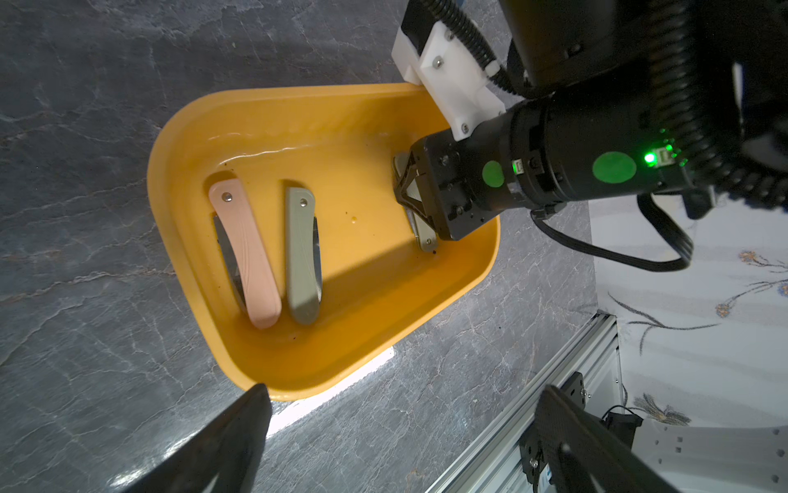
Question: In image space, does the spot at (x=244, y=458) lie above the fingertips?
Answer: no

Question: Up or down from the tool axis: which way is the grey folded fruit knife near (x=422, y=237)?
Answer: down

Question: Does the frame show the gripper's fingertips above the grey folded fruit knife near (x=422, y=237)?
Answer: no

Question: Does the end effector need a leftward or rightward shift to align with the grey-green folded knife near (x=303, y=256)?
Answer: left

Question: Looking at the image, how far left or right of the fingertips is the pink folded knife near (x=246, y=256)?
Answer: 106 mm to the left

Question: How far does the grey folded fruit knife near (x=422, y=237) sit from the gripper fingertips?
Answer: 203 mm

